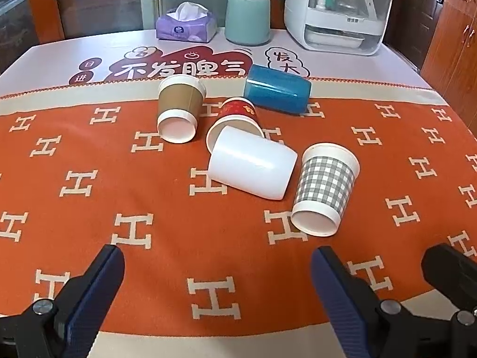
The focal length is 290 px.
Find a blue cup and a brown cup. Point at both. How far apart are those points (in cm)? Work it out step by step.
Blue cup: at (277, 94), depth ≈ 43.9 cm
Brown cup: at (180, 103), depth ≈ 38.2 cm
Gap in the image plane ≈ 14.8 cm
Depth gap = 43.9 - 38.2 = 5.7 cm
Distance = √(gap in the image plane² + depth gap²) = √(14.8² + 5.7²) = 15.9 cm
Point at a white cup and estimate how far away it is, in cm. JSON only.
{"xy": [253, 168], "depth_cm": 32.6}
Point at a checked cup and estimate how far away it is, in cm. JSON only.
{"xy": [325, 188], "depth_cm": 28.4}
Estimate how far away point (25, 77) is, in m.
0.569
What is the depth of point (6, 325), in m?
0.063
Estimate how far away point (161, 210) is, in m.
0.331
